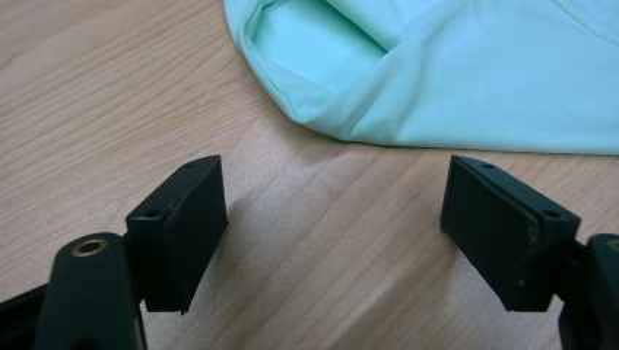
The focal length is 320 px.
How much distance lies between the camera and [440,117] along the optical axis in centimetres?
10.3

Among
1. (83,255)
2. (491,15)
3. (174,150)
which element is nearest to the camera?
(83,255)

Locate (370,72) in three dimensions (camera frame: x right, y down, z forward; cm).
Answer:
(1.9, -3.3, 10.1)

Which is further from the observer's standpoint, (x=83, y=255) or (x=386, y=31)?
(x=386, y=31)

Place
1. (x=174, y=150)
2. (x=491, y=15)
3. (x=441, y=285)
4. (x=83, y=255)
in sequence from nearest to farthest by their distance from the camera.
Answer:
(x=83, y=255), (x=441, y=285), (x=174, y=150), (x=491, y=15)

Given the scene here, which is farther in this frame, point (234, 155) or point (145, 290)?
point (234, 155)

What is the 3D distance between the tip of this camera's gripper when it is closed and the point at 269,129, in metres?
0.03

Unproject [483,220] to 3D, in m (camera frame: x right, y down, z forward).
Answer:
(0.042, 0.011, 0.075)

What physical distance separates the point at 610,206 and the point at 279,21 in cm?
14.7

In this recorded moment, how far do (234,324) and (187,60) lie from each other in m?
0.11

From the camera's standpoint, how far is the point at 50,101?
126mm

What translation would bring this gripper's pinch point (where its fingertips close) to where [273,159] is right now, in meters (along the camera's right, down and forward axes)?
(-0.023, -0.008, 0.003)

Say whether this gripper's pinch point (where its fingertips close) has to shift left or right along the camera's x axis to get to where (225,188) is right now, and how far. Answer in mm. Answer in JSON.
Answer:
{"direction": "left", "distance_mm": 39}

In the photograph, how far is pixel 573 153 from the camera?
4.60 inches

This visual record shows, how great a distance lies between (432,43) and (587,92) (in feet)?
0.19

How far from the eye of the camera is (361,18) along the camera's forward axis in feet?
0.45

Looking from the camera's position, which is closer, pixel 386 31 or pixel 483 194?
pixel 483 194

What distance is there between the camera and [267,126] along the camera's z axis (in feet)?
0.40

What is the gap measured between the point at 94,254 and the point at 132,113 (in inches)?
3.15

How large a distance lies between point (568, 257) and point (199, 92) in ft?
0.42

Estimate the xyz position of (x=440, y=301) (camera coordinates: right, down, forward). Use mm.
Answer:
(39, 37, 93)

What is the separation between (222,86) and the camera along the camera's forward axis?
0.426 feet

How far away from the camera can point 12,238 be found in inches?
3.97

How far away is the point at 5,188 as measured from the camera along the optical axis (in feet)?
0.36

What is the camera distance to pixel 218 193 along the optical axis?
86 mm

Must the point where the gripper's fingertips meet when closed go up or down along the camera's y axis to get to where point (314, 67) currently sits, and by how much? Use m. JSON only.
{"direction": "up", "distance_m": 0.047}
